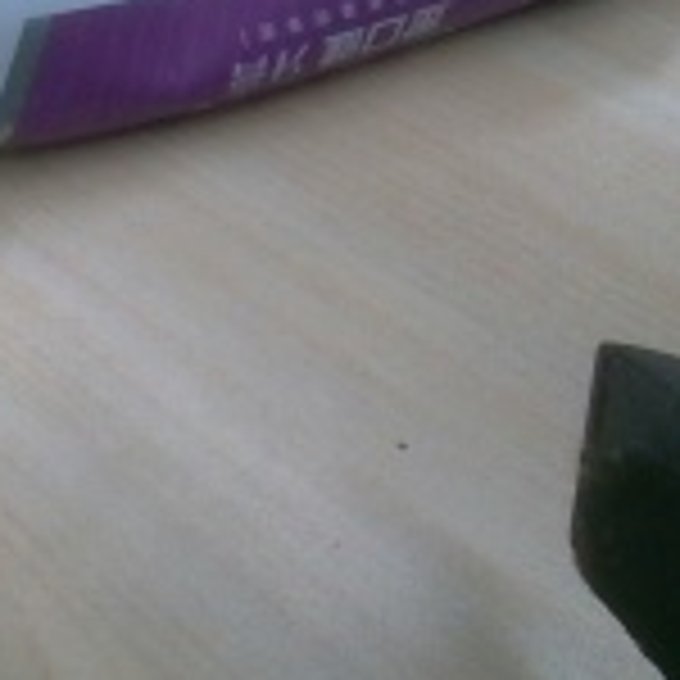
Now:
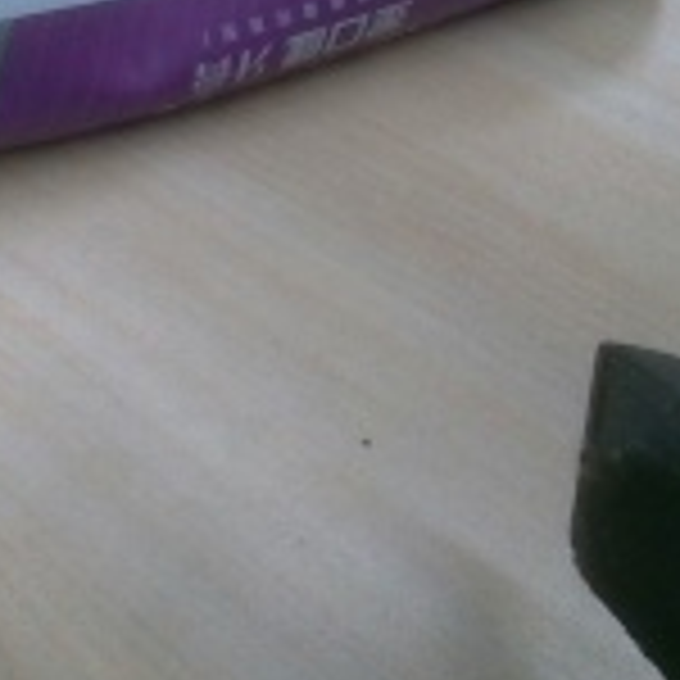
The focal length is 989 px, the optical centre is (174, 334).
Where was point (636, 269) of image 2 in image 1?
[673, 275]
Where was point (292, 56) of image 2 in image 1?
[328, 56]
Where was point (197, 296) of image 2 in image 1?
[232, 296]
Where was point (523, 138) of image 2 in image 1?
[559, 141]
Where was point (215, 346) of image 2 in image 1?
[250, 347]
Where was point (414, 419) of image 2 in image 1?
[450, 422]
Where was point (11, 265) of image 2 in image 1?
[45, 262]
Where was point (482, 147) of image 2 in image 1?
[518, 150]
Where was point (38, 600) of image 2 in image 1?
[73, 599]
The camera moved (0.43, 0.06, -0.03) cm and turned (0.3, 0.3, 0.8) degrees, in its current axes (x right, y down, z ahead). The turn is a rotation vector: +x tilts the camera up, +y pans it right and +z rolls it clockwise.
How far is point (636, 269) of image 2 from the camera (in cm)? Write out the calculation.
Match in image 1: (673, 275)
Lens distortion: small
With the camera's turn undone = (673, 275) rotated by (-0.3, -0.3, -0.8) degrees = (666, 273)
Disparity in x = 666 - 636 = 30 px
Pixels from centre = 666 - 174 = 492 px
Depth = (focal length · move right - pixels from centre · move ahead) / disparity = (989 · 0.43 - 492 · (-0.03)) / 30 = (425.27 - (-14.76)) / 30 = 440.03 / 30 = 14.7 cm
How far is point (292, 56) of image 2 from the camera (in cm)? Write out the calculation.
Match in image 1: (328, 56)
Lens distortion: small
With the camera's turn undone = (328, 56) rotated by (-0.3, -0.3, -0.8) degrees = (319, 60)
Disparity in x = 319 - 292 = 27 px
Pixels from centre = 319 - 174 = 145 px
Depth = (focal length · move right - pixels from centre · move ahead) / disparity = (989 · 0.43 - 145 · (-0.03)) / 27 = (425.27 - (-4.35)) / 27 = 429.62 / 27 = 15.9 cm
